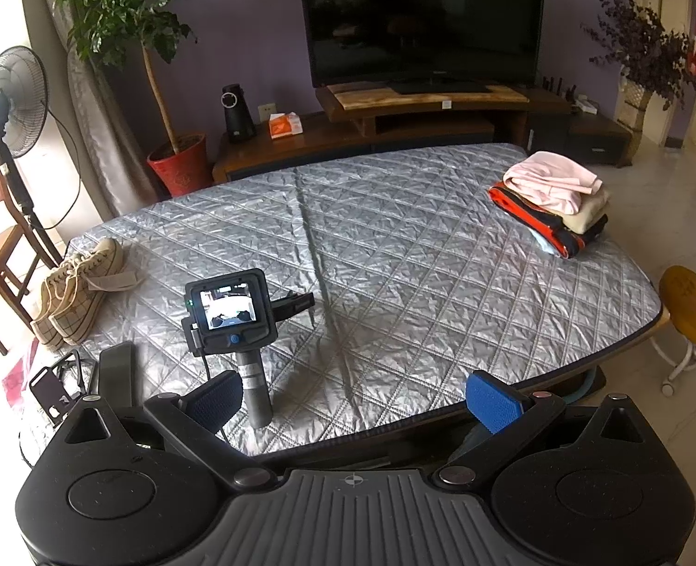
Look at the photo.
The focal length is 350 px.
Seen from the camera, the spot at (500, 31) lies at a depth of one thousand one hundred thirty millimetres.
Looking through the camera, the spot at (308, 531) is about forty-four millimetres away.
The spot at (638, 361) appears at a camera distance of seven hundred thirty-one millimetres.
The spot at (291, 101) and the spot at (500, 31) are one thousand forty-eight millimetres apart.
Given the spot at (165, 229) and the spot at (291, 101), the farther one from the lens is the spot at (291, 101).
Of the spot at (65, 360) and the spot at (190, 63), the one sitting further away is the spot at (190, 63).
